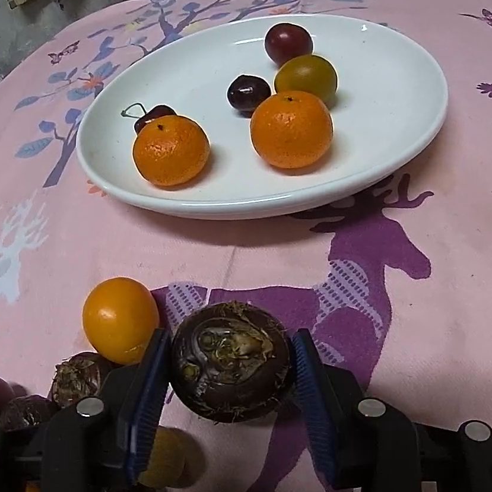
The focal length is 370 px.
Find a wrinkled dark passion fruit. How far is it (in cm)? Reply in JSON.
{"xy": [231, 365], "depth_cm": 10.6}
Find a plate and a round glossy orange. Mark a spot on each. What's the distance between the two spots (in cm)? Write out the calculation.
Plate: at (390, 105), depth ≈ 21.6 cm
Round glossy orange: at (291, 127), depth ≈ 17.6 cm
Offset in the image plane ≈ 8.3 cm
Depth offset = 21.6 − 17.6 = 4.0 cm
Straight-line distance = √(offset in the image plane² + depth offset²) = √(8.3² + 4.0²) = 9.2 cm
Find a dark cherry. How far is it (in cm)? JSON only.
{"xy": [248, 89], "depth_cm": 22.9}
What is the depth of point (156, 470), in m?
0.112
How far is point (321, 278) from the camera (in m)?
0.161
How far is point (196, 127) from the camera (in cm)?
19.9
